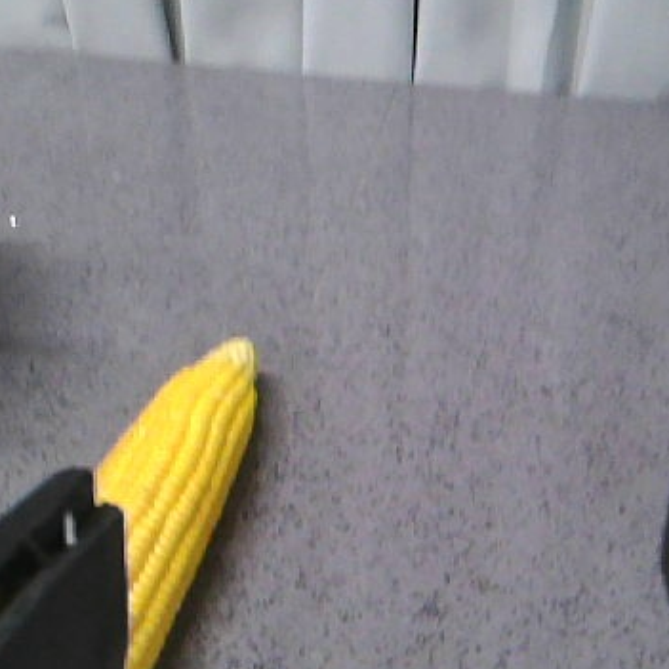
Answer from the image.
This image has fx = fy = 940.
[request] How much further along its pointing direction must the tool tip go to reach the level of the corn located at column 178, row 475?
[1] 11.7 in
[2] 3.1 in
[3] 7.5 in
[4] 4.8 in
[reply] [3] 7.5 in
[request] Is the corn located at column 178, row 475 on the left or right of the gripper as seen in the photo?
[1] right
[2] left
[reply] [2] left
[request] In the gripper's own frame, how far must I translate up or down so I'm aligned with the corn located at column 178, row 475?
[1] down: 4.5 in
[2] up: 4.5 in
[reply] [1] down: 4.5 in
